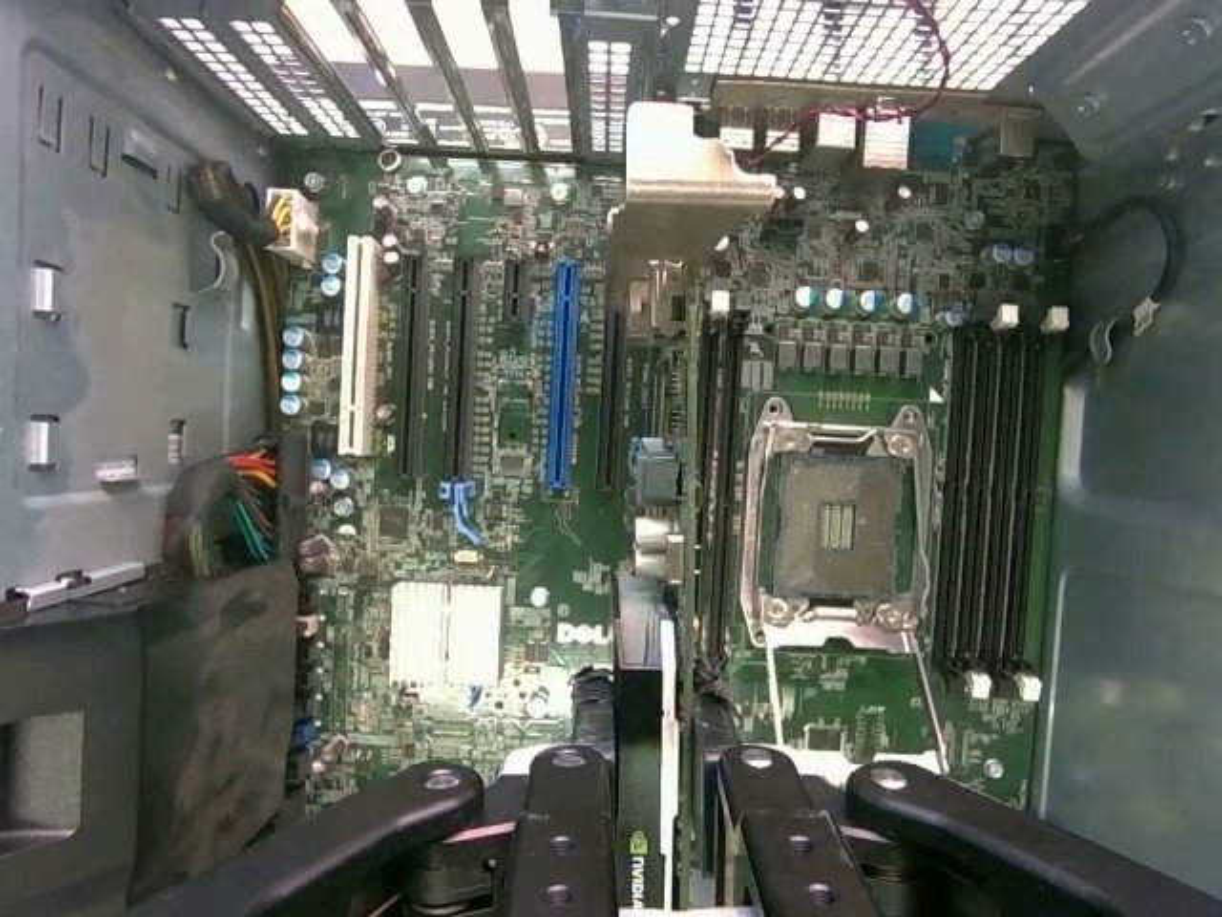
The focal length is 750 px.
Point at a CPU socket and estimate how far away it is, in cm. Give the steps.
Position in the image: (837, 495)
Opposite edges: (832, 636), (841, 424)
Span in pixels = √((841 − 832)² + (636 − 424)²) = 212 px
Physical span ≈ 8.6 cm
Depth = focal length × physical span ÷ span in pixels = 750 × 8.6 ÷ 212 = 30.4 cm
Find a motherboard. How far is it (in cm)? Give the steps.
Position in the image: (516, 430)
Opposite edges: (314, 471), (1051, 471)
Span in pixels = 1051 − 314 = 737 px
Physical span ≈ 30.3 cm
Depth = focal length × physical span ÷ span in pixels = 750 × 30.3 ÷ 737 = 30.8 cm
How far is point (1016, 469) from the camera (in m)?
0.309
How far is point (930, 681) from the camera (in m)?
0.313
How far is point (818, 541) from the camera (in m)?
0.309
